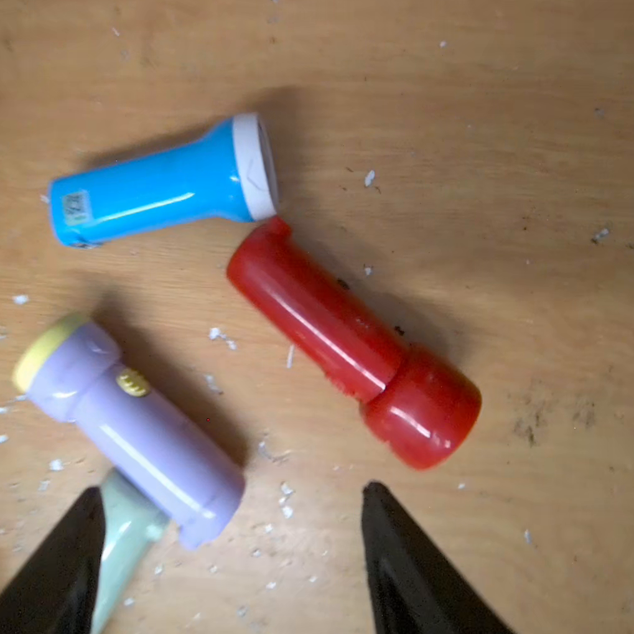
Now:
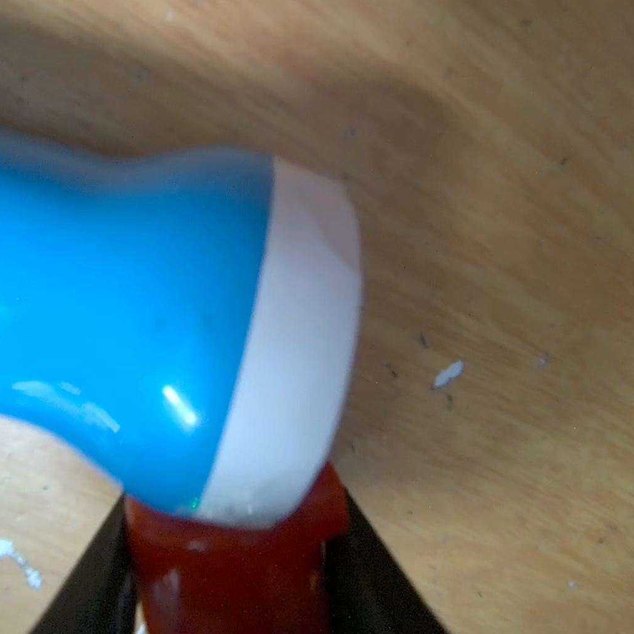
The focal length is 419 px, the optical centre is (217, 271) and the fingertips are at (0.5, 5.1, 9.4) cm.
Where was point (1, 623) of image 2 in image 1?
[225, 375]
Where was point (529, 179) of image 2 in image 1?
[354, 91]
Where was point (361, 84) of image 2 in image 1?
[272, 97]
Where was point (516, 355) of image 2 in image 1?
[397, 156]
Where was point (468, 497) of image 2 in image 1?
[419, 231]
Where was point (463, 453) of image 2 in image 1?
[402, 211]
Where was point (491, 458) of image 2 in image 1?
[419, 207]
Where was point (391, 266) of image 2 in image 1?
[319, 147]
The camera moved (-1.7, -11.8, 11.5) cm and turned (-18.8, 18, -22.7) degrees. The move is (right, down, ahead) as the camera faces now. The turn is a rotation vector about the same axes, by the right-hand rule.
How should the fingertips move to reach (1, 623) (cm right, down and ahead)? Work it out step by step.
Same point in image 1: (225, 375)
Lens distortion: small
Corrected for the turn = (225, 375) rotated by (18.8, -18, 22.7) degrees = (78, 208)
Disparity in y = 208 - 623 = -415 px
Pixels from centre = 208 - 271 = -63 px
Depth = (focal length · move down - pixels from centre · move ahead) / disparity = (419 · (-11.8) - (-63) · 11.5) / (-415) = (-4944.2 - (-724.5)) / (-415) = -4219.7 / (-415) = 10.2 cm
Right of the camera ≈ -5.3 cm
Down from the camera ≈ 8.0 cm
From the fingertips = (right, down, depth) - fingertips = (-5.3, 8.0, 10.2) - (0.5, 5.1, 9.4) = (-5.8, 2.9, 0.8) cm
Between the fingers? no
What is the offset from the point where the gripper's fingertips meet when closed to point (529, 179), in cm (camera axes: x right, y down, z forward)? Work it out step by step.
Same point in image 1: (354, 91)
Lens distortion: small
Corrected for the turn = (354, 91) rotated by (18.8, -18, 22.7) degrees = (325, -23)
Disparity in x = 325 - 529 = -204 px
Pixels from centre = 325 - 217 = 108 px
Depth = (focal length · move right - pixels from centre · move ahead) / disparity = (419 · (-1.7) - 108 · 11.5) / (-204) = (-712.3 - 1242) / (-204) = -1954.3 / (-204) = 9.6 cm
Right of the camera = (x - centre x) · depth / focal length = (529 - 217) · 9.6 / 419 = 7.1 cm
Down from the camera = (y - centre y) · depth / focal length = (179 - 271) · 9.6 / 419 = -2.1 cm
From the fingertips = (right, down, depth) - fingertips = (7.1, -2.1, 9.6) - (0.5, 5.1, 9.4) = (6.6, -7.2, 0.2) cm
Between the fingers? no
